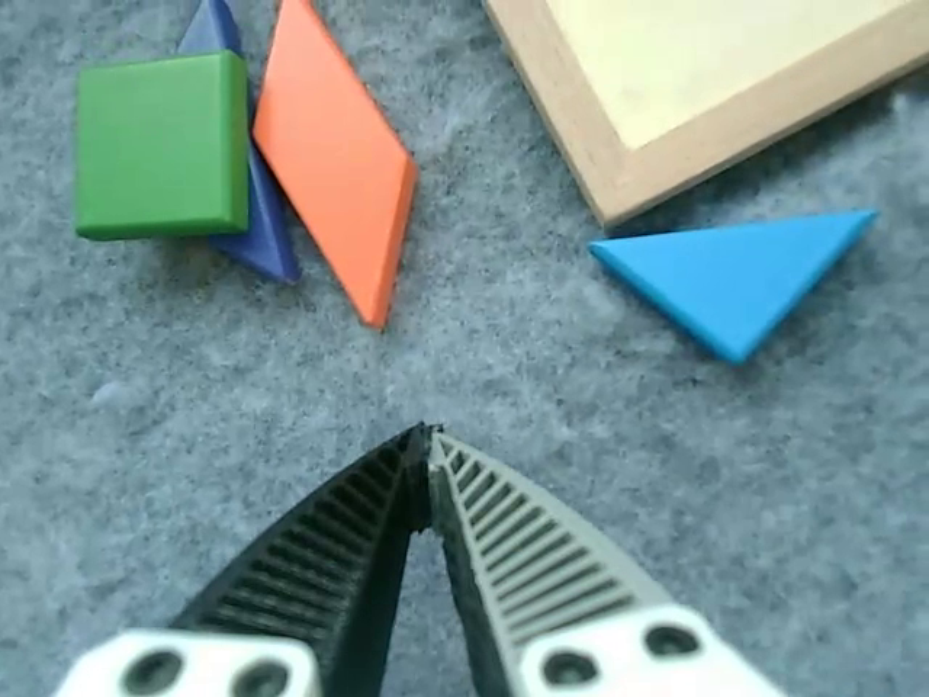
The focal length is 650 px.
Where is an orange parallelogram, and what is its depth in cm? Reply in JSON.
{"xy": [336, 153], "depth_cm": 12.9}
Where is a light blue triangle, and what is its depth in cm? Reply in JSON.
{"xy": [733, 270], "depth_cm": 11.3}
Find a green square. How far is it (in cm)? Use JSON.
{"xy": [161, 143], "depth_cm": 12.7}
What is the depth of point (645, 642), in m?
0.071
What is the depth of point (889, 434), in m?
0.115
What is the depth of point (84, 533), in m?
0.145
